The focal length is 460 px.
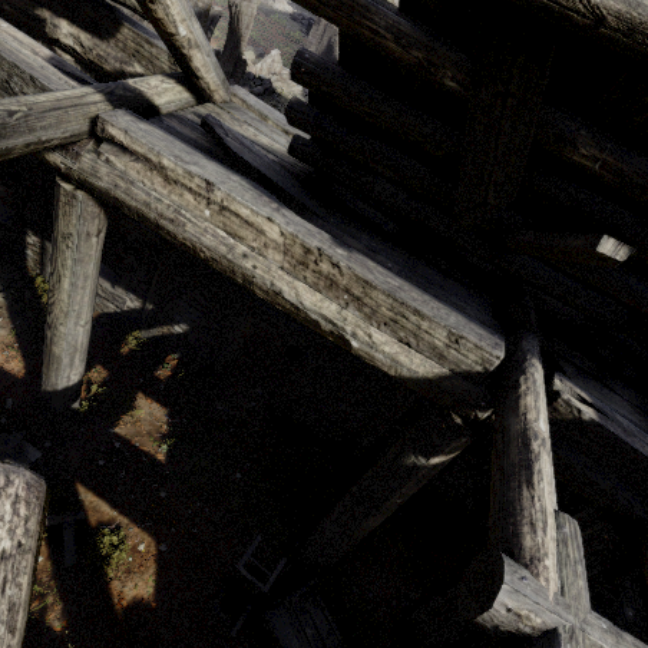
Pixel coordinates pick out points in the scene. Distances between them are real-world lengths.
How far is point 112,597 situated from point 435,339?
542 centimetres

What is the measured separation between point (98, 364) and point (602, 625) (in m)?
8.63

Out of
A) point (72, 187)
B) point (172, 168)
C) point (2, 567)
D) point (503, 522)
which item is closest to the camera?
point (2, 567)

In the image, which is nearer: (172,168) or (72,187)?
(172,168)

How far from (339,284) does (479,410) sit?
6.09 feet

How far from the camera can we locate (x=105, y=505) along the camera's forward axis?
6735 millimetres

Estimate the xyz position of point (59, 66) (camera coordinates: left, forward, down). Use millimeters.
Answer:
(2661, 4642, -2560)

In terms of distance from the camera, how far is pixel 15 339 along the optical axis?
27.6 feet

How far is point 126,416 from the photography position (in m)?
8.02

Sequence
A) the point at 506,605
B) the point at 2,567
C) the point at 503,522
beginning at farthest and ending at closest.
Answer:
the point at 503,522
the point at 506,605
the point at 2,567

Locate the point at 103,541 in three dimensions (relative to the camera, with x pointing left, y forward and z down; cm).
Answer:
(314, 622, 312)

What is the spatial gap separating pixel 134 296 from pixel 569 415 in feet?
25.9

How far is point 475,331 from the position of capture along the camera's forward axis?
14.2 feet

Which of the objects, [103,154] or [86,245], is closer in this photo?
[103,154]

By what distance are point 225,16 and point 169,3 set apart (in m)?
36.2

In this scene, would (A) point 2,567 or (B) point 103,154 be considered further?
(B) point 103,154

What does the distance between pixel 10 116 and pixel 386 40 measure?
2.99 meters

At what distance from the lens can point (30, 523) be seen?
150cm

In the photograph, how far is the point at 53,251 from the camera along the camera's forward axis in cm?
534

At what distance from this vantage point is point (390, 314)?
4288 mm

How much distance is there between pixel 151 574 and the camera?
6207 millimetres

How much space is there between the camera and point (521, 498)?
3.03 metres

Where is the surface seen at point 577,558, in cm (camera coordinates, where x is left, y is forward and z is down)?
(-152, 276, 142)
